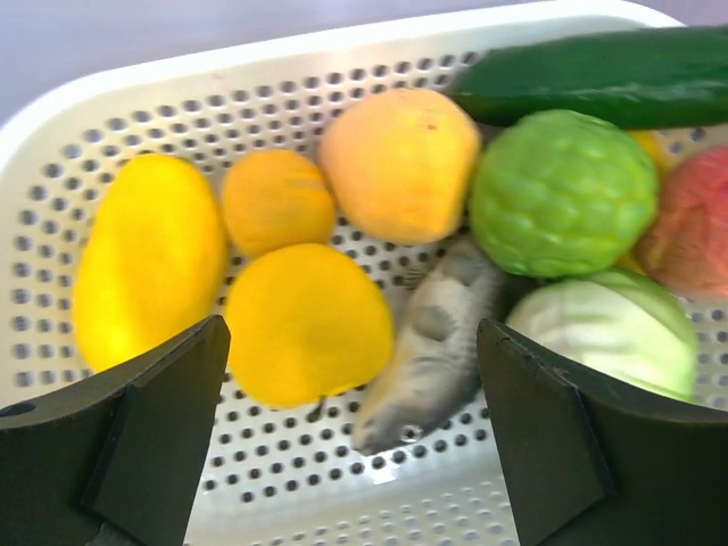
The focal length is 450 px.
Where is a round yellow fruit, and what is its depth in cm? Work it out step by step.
Pixel: (307, 317)
Edge pixels: (279, 250), (328, 395)
Size in the image = sqrt((328 - 279)^2 + (395 - 250)^2) = 153 px
True size: about 6.6 cm
Depth = focal length * true size / size in the image = 450 * 6.6 / 153 = 19.4 cm
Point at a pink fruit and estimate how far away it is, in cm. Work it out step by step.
Pixel: (680, 250)
Edge pixels: (681, 164), (681, 295)
Size in the image = 295 - 164 = 131 px
True size: about 5.7 cm
Depth = focal length * true size / size in the image = 450 * 5.7 / 131 = 19.6 cm
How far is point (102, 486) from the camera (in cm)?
7.6
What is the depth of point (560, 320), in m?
0.18
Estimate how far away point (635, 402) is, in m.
0.08
